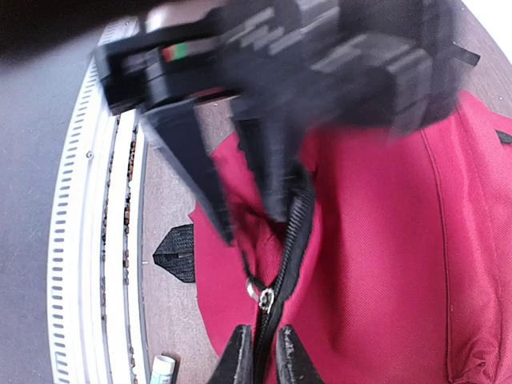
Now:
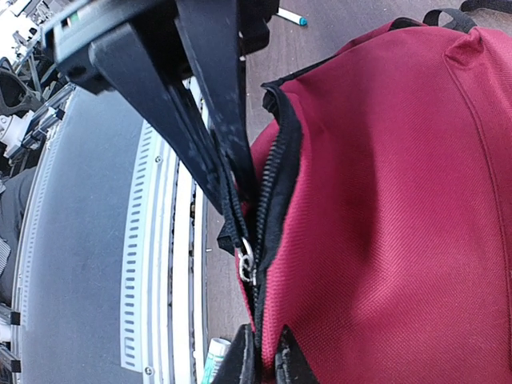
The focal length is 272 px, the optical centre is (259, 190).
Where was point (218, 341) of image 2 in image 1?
[162, 359]
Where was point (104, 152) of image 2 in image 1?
[27, 136]
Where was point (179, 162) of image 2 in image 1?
[113, 161]
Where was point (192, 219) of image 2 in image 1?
[125, 226]
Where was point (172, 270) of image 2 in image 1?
[104, 281]
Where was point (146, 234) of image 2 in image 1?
[74, 238]
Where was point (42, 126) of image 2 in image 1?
out of view
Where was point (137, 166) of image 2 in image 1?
[64, 159]
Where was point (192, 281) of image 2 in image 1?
[127, 293]
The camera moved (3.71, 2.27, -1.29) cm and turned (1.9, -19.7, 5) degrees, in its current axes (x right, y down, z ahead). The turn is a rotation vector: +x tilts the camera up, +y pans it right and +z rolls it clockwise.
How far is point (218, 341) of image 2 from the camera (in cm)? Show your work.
In image 1: (162, 359)
Lens distortion: too large to triangulate
Estimated depth ≈ 23.1 cm
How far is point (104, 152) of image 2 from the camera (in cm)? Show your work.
In image 1: (27, 136)
Lens distortion: too large to triangulate
Estimated depth ≈ 43.2 cm
